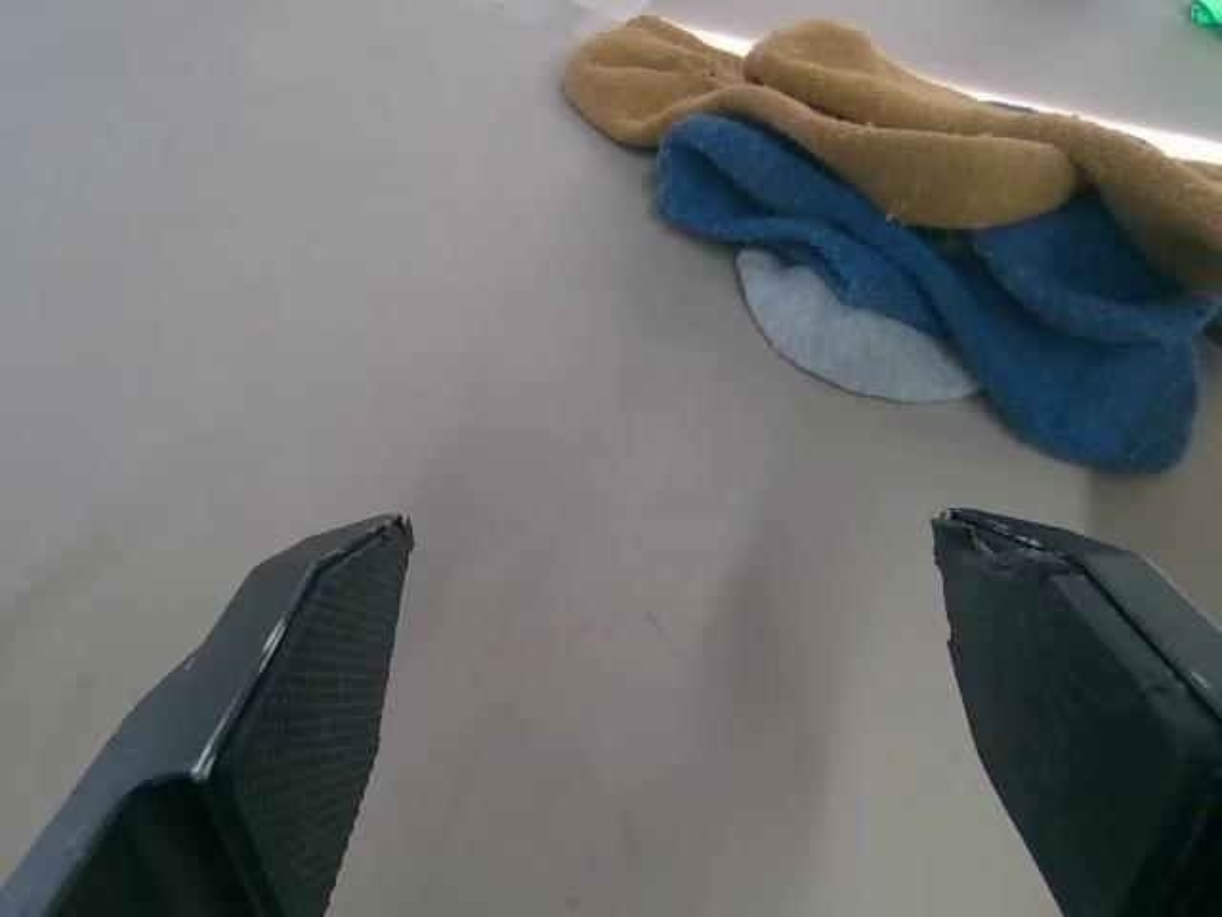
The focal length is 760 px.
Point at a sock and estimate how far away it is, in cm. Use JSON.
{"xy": [854, 348], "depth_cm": 21.2}
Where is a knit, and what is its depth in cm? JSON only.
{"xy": [1100, 402], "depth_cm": 19.8}
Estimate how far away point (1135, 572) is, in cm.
7.1
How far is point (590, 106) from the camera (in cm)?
26.2
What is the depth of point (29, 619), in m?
0.133
